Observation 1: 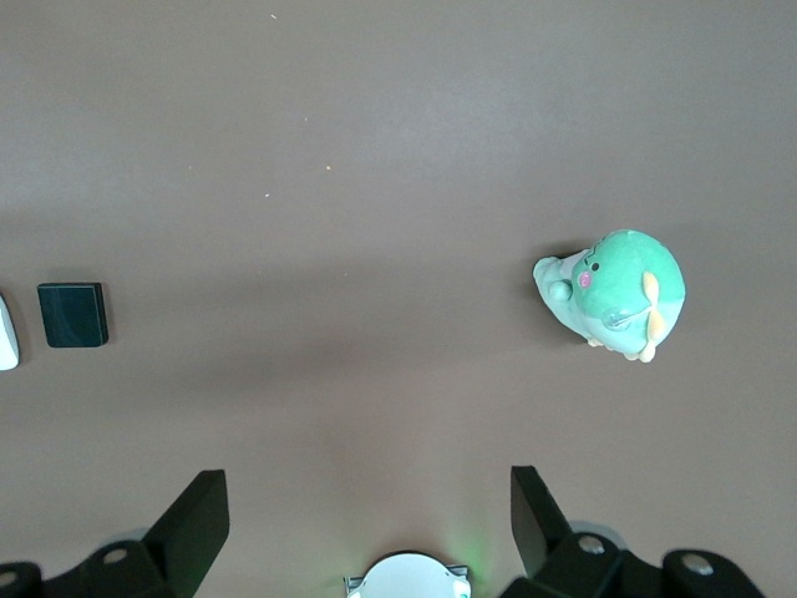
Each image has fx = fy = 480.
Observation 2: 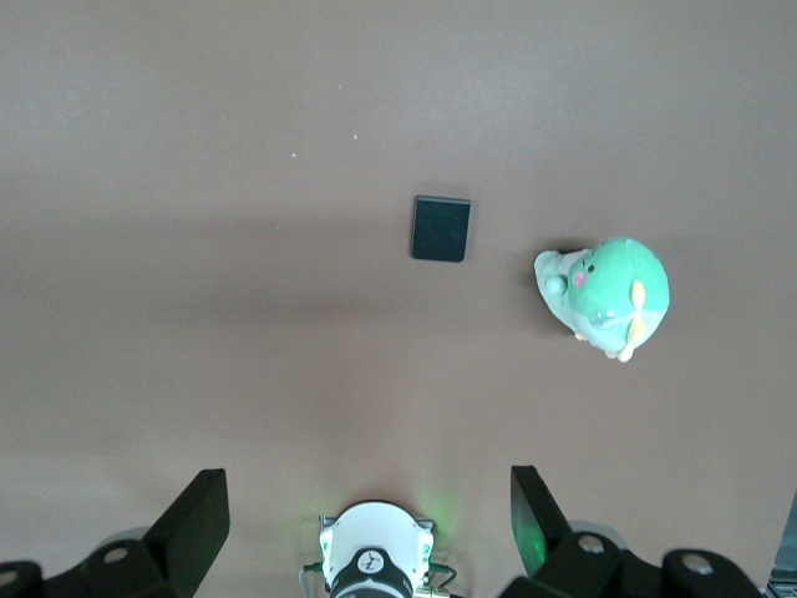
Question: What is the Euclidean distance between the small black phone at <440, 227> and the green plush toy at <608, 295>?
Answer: 23.4 cm

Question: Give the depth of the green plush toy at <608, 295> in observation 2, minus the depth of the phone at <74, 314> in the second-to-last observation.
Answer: -11.7 cm

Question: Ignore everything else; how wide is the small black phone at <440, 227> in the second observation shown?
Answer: 7.2 cm

